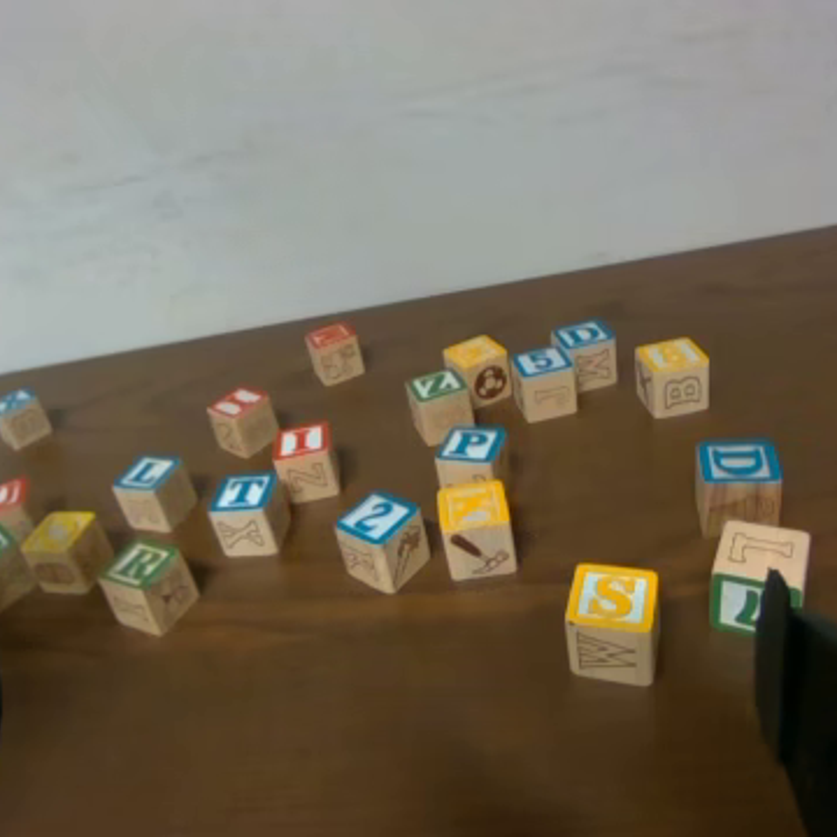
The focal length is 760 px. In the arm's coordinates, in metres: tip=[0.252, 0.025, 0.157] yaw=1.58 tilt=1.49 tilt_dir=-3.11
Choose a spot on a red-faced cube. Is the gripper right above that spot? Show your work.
Red-faced cube: at (305, 461)
Spot straight below the gripper: below the picture
Offset right in the picture ≈ -0.065 m
Offset up in the picture ≈ 0.274 m
Picture right, in the arm's axes = (cos(yaw), sin(yaw)) = (cos(1.58), sin(1.58)) = (-0.009, 1.000)
Picture up, in the arm's axes = (-sin(yaw), cos(yaw)) = (-1.000, -0.009)
Move = offset right · picture right + offset up · picture up = -0.065 · (-0.009, 1.000) + 0.274 · (-1.000, -0.009) = (-0.273, -0.067) m
New position = tip + move = (0.252, 0.025) + (-0.273, -0.067) = (-0.021, -0.042) m
Length of the move = √((-0.273)² + (-0.067)²) = 0.281 m
Lined up (within 0.02 m)? 0.281 ≥ 0.02, so no
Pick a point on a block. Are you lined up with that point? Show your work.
Block: at (614, 591)
Spot straight below the gripper: below the picture
Offset right in the picture ≈ 0.062 m
Offset up in the picture ≈ 0.146 m
Picture right, in the arm's axes = (cos(yaw), sin(yaw)) = (cos(1.58), sin(1.58)) = (-0.009, 1.000)
Picture up, in the arm's axes = (-sin(yaw), cos(yaw)) = (-1.000, -0.009)
Move = offset right · picture right + offset up · picture up = 0.062 · (-0.009, 1.000) + 0.146 · (-1.000, -0.009) = (-0.147, 0.061) m
New position = tip + move = (0.252, 0.025) + (-0.147, 0.061) = (0.105, 0.086) m
Length of the move = √((-0.147)² + 0.061²) = 0.159 m
Lined up (within 0.02 m)? 0.159 ≥ 0.02, so no
